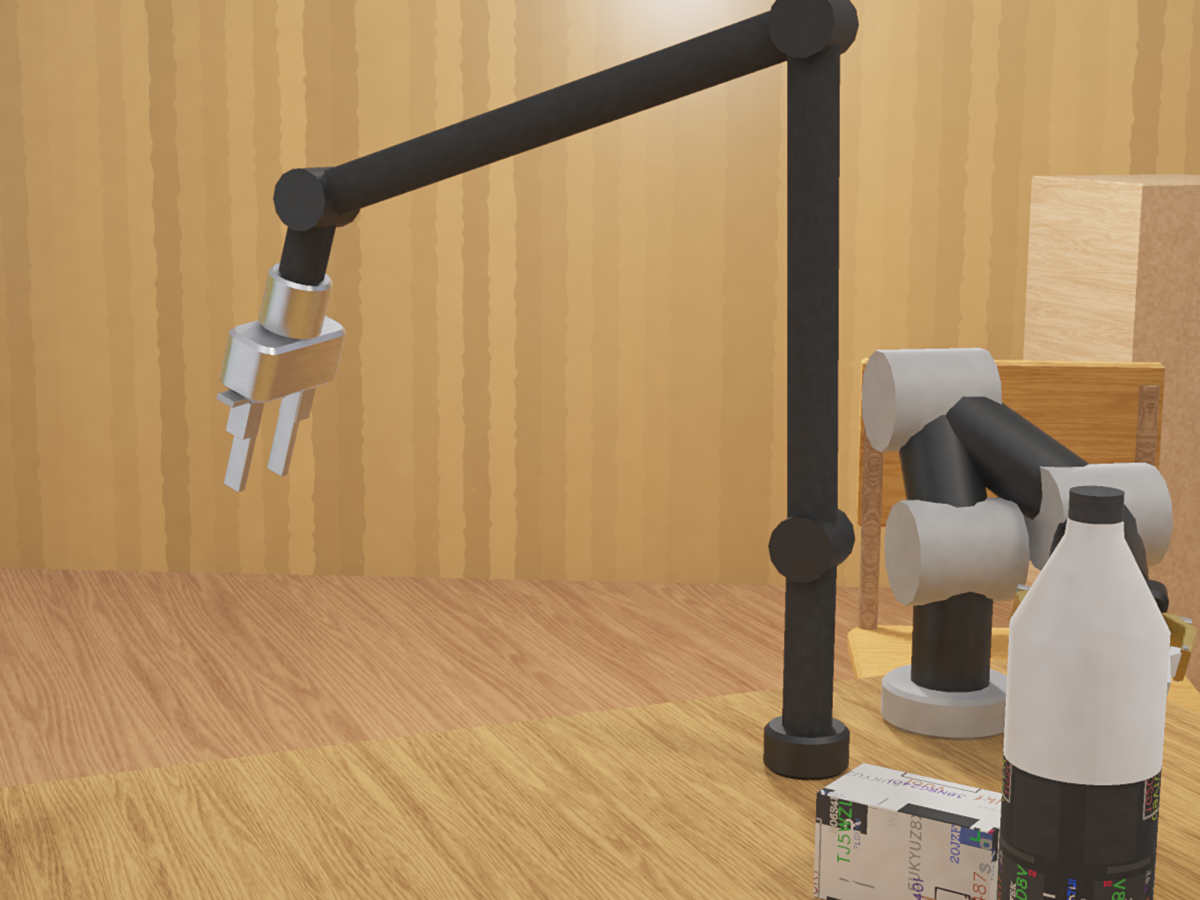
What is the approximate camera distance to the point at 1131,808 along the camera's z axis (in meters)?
1.06

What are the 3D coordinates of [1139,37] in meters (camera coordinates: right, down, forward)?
(1.277, -0.977, 4.517)

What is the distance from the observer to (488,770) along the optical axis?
150.9cm

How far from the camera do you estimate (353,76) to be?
15.238 feet

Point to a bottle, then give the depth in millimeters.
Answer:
(1084, 719), 1044 millimeters

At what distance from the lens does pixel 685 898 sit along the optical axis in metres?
1.27

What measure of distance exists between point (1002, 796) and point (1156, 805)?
0.280ft

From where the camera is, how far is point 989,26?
4.53 meters

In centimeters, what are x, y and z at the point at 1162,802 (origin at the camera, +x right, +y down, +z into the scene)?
(42.8, 26.8, 145.1)

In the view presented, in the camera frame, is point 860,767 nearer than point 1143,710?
No

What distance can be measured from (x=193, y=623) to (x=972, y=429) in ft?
10.23

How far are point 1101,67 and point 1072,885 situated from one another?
377.5 centimetres

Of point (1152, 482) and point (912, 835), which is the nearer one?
point (912, 835)

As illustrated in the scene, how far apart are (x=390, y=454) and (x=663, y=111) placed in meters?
1.09

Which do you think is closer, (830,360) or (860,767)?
(860,767)

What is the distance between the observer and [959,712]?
5.180ft

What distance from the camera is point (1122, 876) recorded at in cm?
106.2

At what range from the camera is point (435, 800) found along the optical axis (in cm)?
144.4
